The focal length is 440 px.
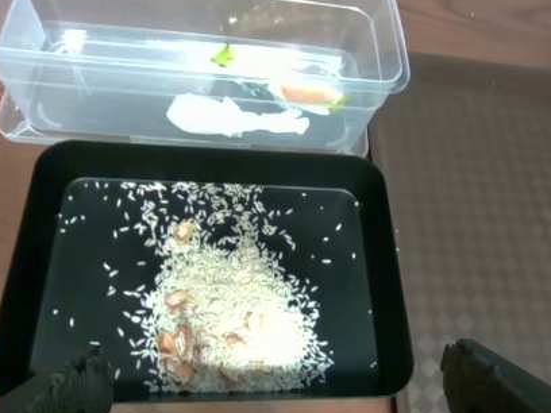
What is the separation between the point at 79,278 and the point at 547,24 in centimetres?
61.5

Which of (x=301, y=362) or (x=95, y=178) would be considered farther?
(x=95, y=178)

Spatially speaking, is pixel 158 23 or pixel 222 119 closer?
pixel 222 119

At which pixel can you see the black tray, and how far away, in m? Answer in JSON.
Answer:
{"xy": [20, 305], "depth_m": 0.290}

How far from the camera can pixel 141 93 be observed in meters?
0.332

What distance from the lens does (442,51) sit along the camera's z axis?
1.652 feet

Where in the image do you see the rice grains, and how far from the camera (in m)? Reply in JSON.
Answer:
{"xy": [231, 319], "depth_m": 0.323}

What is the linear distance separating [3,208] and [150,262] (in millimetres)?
127

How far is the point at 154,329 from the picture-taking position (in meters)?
0.317

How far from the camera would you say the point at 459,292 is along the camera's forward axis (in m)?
0.367

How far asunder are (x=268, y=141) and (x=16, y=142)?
21.6 centimetres

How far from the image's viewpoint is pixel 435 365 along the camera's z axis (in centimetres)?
33.5

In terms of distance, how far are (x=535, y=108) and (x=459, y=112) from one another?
94 mm

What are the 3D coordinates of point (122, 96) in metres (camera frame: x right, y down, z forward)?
(-0.118, -0.084, 0.336)

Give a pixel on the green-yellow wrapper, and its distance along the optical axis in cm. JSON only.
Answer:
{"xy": [304, 91], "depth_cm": 32.6}

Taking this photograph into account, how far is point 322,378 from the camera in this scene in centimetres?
31.9

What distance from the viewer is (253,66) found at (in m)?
0.441

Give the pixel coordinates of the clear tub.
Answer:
(2, 22)

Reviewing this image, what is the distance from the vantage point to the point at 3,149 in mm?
369

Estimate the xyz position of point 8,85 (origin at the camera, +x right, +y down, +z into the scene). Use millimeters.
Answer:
(-198, -90, 322)

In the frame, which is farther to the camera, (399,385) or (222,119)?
(222,119)
